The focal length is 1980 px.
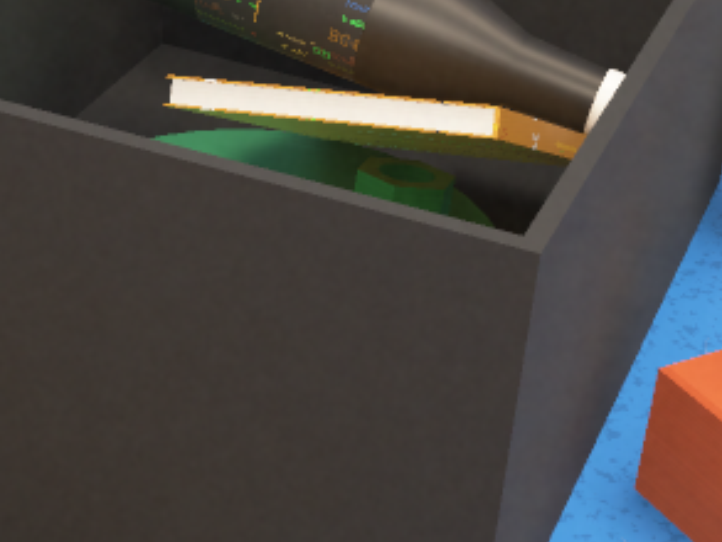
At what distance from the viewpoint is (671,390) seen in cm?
70.1

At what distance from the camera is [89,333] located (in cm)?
60.9

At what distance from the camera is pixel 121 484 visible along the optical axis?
2.078 feet

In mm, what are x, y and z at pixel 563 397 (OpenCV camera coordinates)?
(66, 41, 648)

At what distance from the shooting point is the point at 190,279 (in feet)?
1.920

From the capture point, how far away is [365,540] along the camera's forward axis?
608mm

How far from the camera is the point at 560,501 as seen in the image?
70.7 cm

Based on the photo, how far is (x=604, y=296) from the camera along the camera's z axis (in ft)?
2.230

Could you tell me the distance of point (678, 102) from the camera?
28.84 inches

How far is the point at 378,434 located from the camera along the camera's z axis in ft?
1.928
